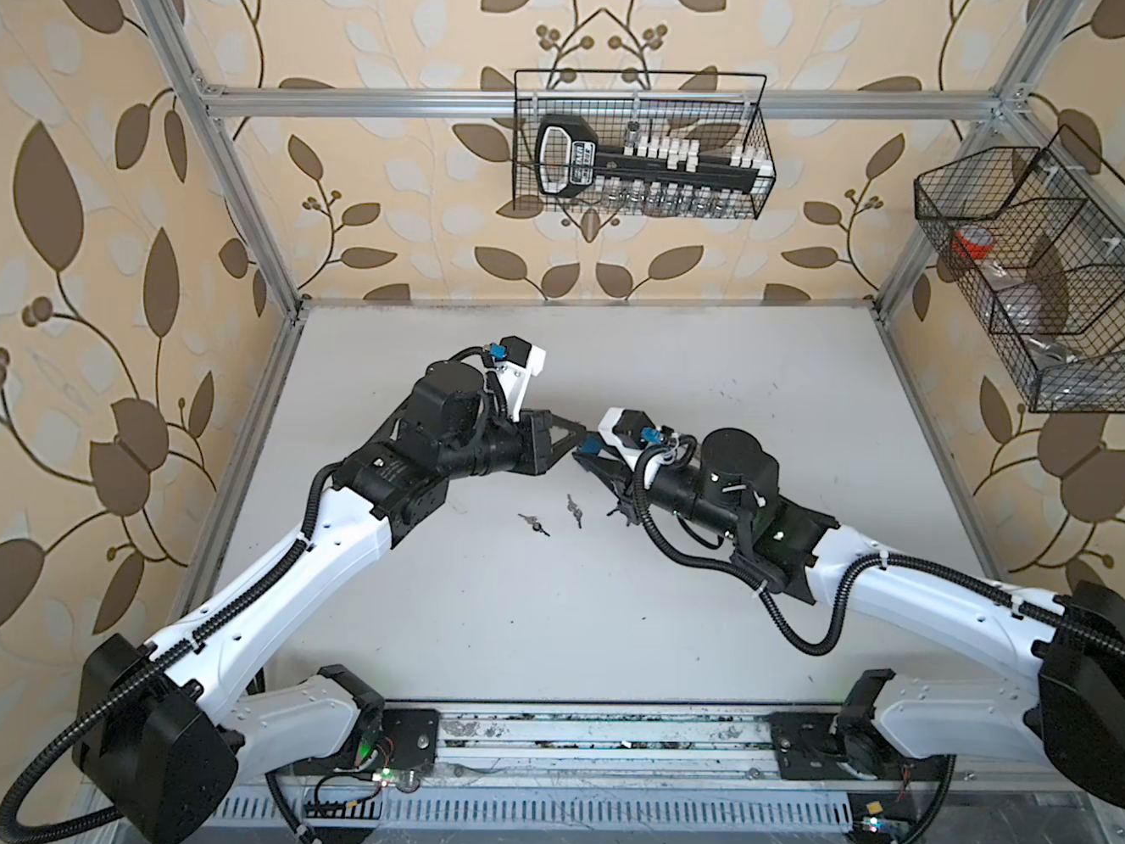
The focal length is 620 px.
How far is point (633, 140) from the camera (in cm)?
82.6
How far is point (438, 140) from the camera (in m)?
1.001
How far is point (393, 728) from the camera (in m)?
0.756
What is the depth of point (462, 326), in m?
1.208
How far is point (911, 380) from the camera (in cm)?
117.2
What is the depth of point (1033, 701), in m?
0.488
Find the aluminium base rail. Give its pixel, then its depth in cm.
(693, 766), 74.2 cm
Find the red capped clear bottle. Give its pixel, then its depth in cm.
(975, 243), 89.4 cm
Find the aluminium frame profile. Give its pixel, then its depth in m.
(210, 108), 0.939 m
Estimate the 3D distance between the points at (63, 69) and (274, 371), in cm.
59.8
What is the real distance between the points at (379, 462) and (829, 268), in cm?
98.1
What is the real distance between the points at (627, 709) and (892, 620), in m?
0.380
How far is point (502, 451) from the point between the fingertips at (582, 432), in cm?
12.7
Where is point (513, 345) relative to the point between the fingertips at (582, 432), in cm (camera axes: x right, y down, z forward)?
-7.8, -9.9, -5.5
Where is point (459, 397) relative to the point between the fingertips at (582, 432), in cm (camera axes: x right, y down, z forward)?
-12.1, -4.8, -16.0
